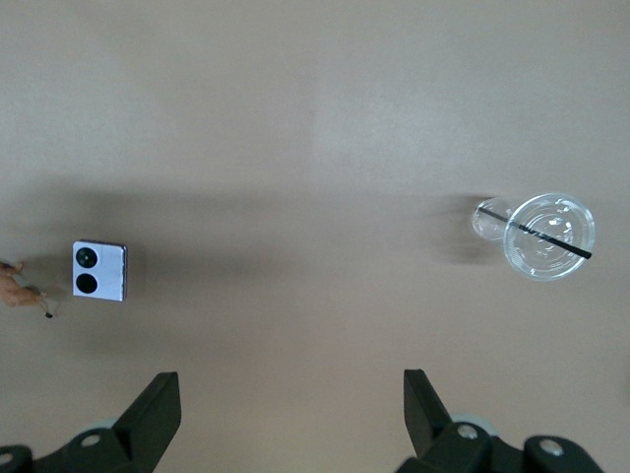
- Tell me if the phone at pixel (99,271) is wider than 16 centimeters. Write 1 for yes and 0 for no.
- 0
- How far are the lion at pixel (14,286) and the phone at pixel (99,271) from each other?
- approx 12 centimeters
